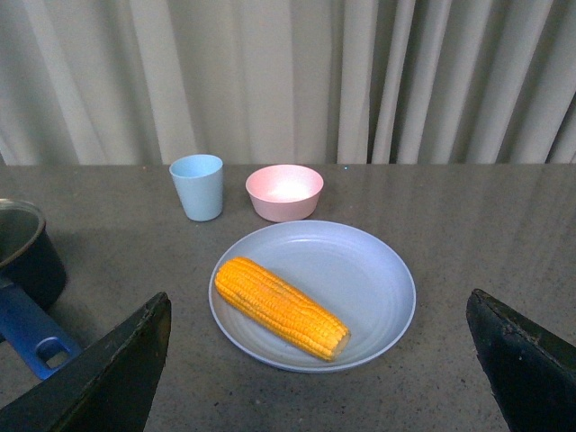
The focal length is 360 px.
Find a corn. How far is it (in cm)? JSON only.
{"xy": [276, 305], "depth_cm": 35.7}
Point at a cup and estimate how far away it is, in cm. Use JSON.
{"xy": [189, 170], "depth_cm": 55.8}
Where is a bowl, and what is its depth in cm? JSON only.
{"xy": [284, 191], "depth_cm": 61.3}
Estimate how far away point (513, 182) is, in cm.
66.6
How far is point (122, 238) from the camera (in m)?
0.526
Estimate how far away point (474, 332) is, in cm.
9.7
